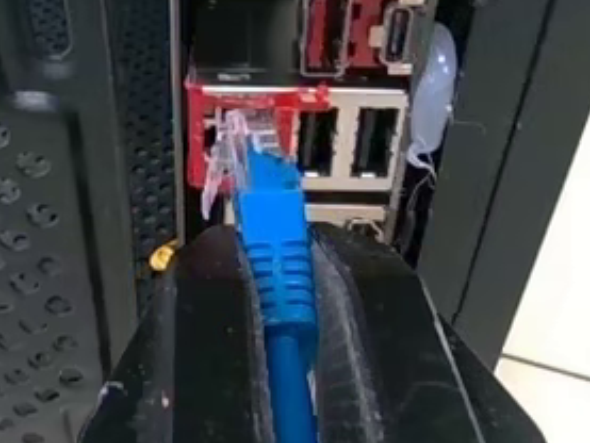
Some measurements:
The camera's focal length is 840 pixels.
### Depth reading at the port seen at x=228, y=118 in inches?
About 4.8 inches from the camera.

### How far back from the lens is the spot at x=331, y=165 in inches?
Approximately 5.2 inches.

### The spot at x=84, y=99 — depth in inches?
Depth: 4.8 inches.

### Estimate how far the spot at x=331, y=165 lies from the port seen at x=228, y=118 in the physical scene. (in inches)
approx 0.7 inches

